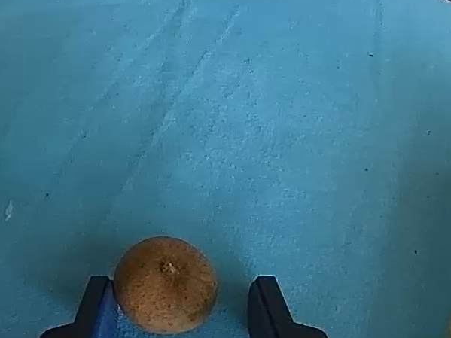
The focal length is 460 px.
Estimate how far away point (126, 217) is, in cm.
13.8
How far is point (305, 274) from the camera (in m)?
0.128
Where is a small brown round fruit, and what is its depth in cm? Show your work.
Location: (165, 284)
Endpoints: (114, 284), (217, 284)
Span in the image = 217 - 114 = 103 px
True span: about 2.5 cm
Depth = focal length * true span / span in the image = 460 * 2.5 / 103 = 11.2 cm
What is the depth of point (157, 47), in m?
0.179
